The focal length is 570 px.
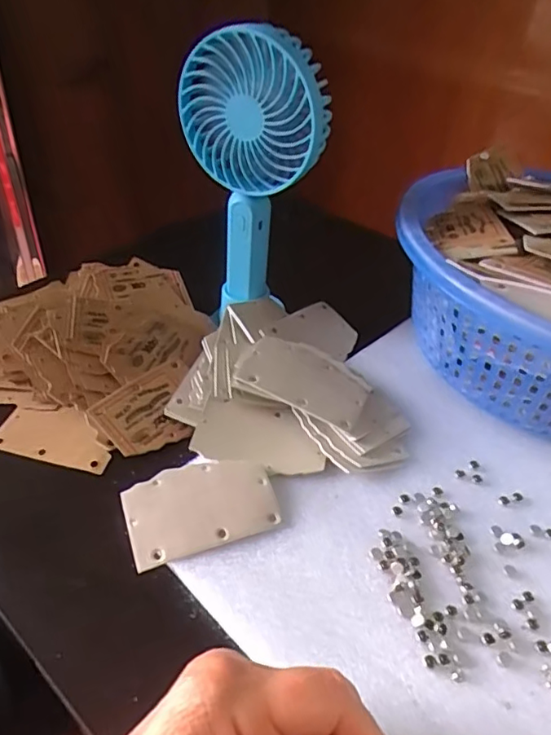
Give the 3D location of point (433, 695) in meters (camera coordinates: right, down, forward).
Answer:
(0.074, 0.153, 0.265)

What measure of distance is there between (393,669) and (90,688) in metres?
0.143

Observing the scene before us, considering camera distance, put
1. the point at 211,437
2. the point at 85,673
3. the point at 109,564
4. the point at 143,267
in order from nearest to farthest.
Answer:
the point at 85,673 < the point at 109,564 < the point at 211,437 < the point at 143,267

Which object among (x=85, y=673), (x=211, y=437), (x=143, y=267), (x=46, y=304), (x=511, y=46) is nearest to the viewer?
(x=85, y=673)

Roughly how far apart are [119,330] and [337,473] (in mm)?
184

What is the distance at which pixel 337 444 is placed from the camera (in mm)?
361

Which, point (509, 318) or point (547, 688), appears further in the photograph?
point (509, 318)

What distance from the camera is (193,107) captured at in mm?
380

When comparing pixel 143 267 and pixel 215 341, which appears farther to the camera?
pixel 143 267

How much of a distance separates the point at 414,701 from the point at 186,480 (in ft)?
0.541

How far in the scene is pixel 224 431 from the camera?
1.200 feet

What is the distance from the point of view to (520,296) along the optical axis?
1.057 ft

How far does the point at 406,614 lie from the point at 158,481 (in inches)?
6.15

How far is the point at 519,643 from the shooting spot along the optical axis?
0.284m

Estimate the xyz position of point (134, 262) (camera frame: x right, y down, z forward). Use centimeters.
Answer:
(-11.5, -8.5, 46.2)

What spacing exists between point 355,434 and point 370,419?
0.019m

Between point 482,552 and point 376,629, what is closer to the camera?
point 376,629

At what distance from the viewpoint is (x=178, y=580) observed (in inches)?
11.88

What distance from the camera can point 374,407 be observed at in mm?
384

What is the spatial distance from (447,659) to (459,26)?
4.376 feet

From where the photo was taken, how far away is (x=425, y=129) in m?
1.395

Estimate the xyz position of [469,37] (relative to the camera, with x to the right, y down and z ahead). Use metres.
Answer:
(0.438, -0.745, 1.282)

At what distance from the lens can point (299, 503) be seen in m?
0.337
